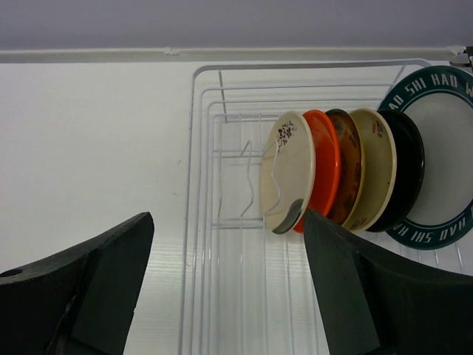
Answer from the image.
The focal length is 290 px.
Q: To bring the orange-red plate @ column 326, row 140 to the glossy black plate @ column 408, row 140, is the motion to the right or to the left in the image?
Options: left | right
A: right
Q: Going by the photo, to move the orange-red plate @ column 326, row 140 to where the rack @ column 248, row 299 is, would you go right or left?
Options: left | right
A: left
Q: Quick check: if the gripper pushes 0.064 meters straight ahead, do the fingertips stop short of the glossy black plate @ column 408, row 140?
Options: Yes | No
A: Yes
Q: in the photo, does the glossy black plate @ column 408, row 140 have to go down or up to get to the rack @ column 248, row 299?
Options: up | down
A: down
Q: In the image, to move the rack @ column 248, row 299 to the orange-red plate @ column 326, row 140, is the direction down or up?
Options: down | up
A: up
